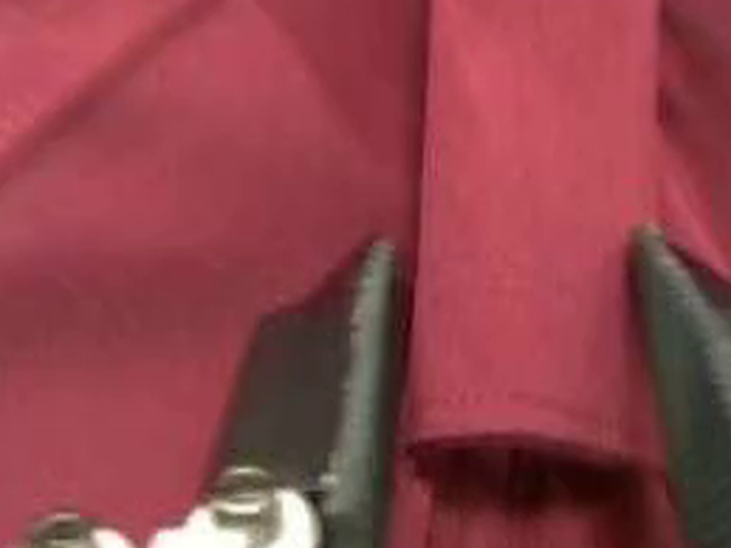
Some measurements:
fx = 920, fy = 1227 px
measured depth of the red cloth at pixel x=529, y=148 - 13 centimeters
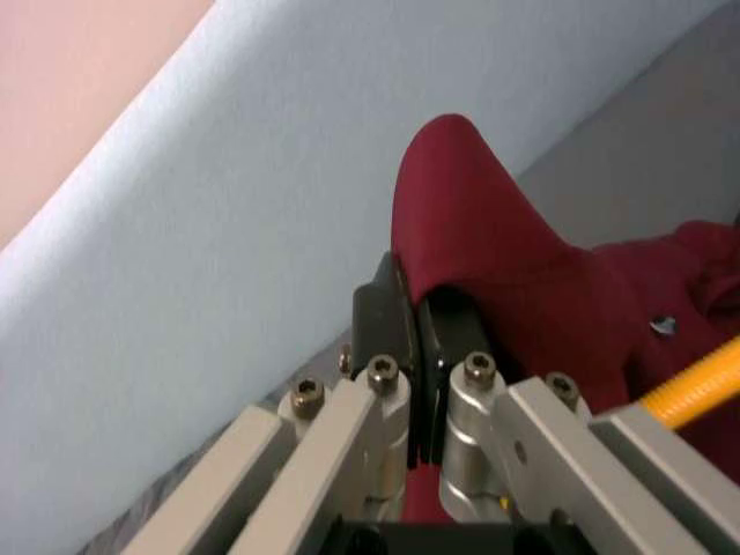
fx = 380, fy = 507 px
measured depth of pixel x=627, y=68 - 54 centimeters
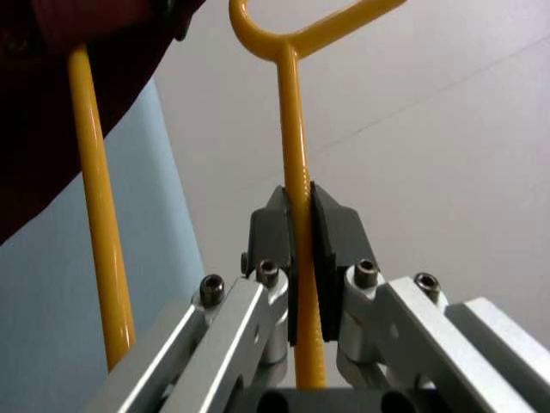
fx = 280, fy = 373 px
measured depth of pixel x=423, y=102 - 89 centimeters
